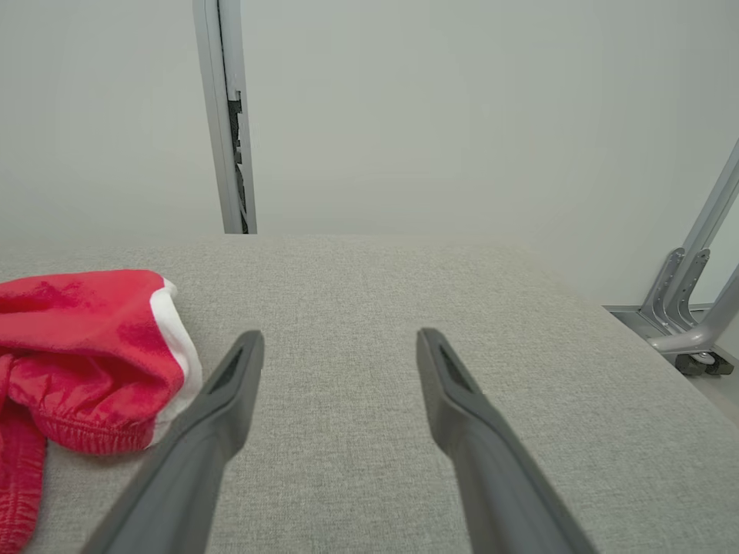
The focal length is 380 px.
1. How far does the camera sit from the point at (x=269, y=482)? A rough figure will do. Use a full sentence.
The point at (x=269, y=482) is at a depth of 18 cm.
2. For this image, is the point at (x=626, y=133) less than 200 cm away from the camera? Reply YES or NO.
YES
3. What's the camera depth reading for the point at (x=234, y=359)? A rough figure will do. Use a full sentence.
The camera sees the point at (x=234, y=359) at a depth of 9 cm.
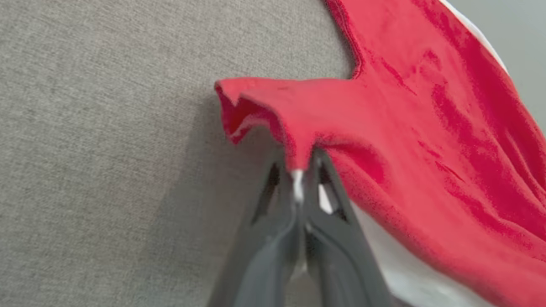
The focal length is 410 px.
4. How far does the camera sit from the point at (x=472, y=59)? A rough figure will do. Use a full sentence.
The point at (x=472, y=59) is at a depth of 30 cm.
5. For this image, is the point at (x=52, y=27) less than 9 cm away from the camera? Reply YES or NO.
NO
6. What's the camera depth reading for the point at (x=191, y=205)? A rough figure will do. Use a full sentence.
The camera sees the point at (x=191, y=205) at a depth of 18 cm.
